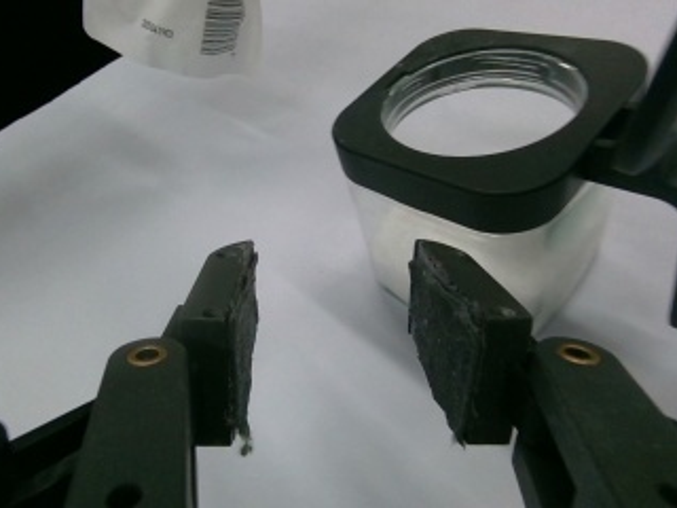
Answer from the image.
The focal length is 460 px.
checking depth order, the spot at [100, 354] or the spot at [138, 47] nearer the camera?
The spot at [100, 354]
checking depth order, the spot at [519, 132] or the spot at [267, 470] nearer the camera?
The spot at [267, 470]
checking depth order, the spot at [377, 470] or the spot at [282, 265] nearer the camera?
The spot at [377, 470]
